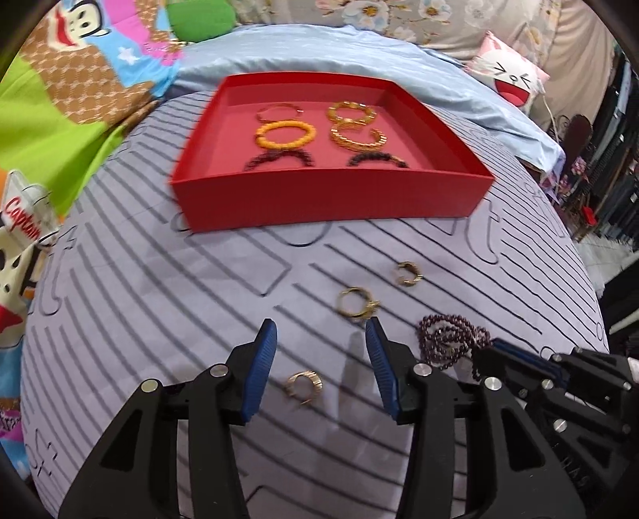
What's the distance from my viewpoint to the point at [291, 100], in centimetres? 29.2 cm.
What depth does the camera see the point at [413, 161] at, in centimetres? 23.6 cm.
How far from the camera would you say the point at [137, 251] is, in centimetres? 14.8 cm.
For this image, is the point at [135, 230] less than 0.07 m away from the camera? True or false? False.
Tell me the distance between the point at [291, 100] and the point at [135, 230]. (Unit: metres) 0.265 m.
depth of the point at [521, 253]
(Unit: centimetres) 18.6 cm.
